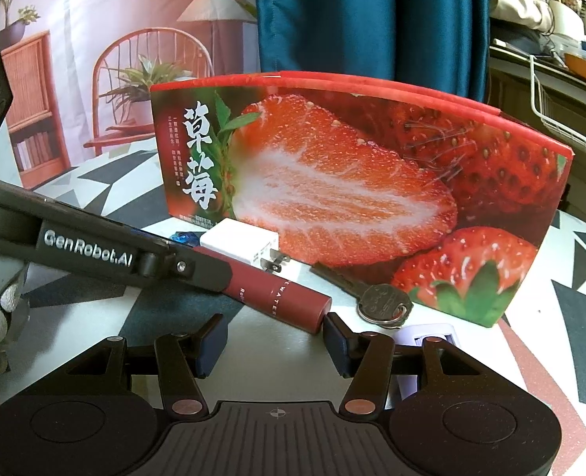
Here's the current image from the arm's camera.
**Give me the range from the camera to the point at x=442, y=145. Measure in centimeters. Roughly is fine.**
13

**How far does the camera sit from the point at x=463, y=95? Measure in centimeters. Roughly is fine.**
42

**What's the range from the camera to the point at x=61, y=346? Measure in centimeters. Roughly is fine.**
14

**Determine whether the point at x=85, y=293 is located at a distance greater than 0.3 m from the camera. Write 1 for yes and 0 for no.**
0

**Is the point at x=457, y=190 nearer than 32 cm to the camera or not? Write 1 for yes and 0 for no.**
1

